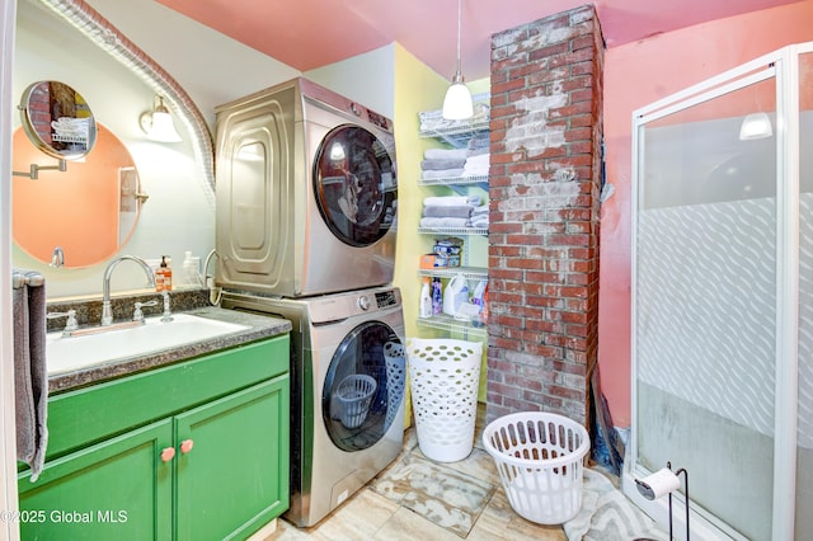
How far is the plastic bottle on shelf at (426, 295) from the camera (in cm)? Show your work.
Endpoints: (425, 276), (425, 318)
Physical size: about 27.8 cm
Size in the image = 318 - 276 = 42 px
Focal length: about 380 px
Depth = focal length * physical size / size in the image = 380 * 27.8 / 42 = 251.5 cm
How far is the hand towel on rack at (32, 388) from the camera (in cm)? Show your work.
Endpoints: (28, 270), (33, 482)
Physical size: about 39.1 cm
Size in the image = sqrt((33 - 28)^2 + (482 - 270)^2) = 212 px
Depth = focal length * physical size / size in the image = 380 * 39.1 / 212 = 70.1 cm
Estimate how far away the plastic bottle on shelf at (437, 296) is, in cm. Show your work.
Endpoints: (437, 277), (437, 314)
Physical size: about 26.3 cm
Size in the image = 314 - 277 = 37 px
Depth = focal length * physical size / size in the image = 380 * 26.3 / 37 = 270.1 cm
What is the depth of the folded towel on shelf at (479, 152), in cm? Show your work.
Endpoints: (466, 153), (490, 150)
Physical size: about 14.7 cm
Size in the image = sqrt((490 - 466)^2 + (153 - 150)^2) = 24 px
Depth = focal length * physical size / size in the image = 380 * 14.7 / 24 = 232.8 cm
